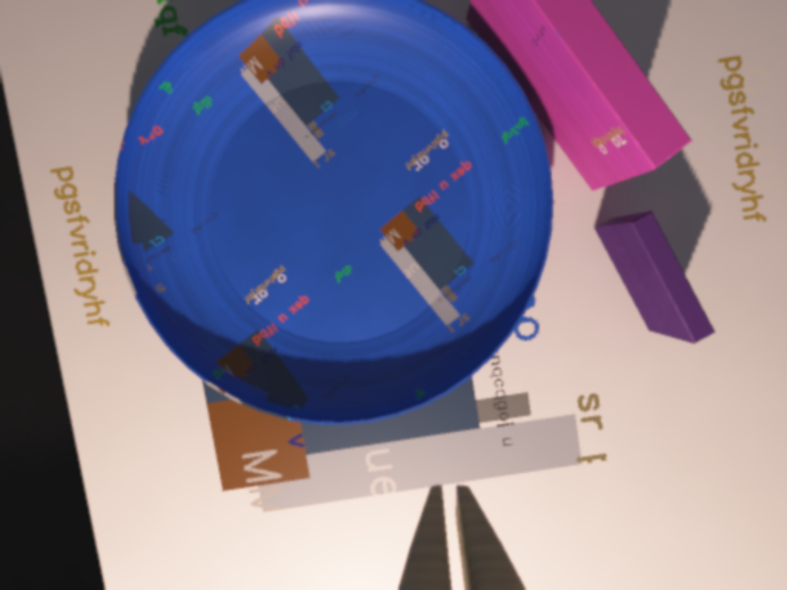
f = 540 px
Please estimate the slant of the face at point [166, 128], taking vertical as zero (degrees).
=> about 56 deg
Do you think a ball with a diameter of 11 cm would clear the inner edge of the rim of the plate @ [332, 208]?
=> yes
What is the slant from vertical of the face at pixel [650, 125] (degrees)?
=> about 90 deg
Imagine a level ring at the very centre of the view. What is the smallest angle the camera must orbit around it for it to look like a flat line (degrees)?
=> about 86 deg
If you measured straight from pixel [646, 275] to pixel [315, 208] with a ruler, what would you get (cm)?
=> about 18 cm
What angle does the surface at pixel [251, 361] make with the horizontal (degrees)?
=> about 29 deg
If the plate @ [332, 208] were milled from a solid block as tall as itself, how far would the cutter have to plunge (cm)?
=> about 3 cm
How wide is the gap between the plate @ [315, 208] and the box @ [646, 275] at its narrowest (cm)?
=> about 3 cm
